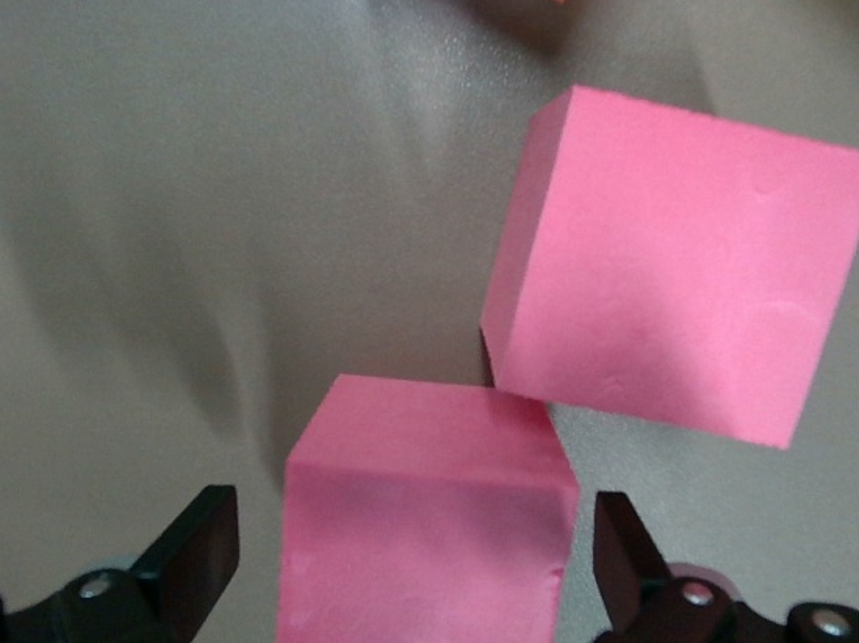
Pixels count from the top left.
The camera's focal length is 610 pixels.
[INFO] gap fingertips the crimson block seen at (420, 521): 4 centimeters
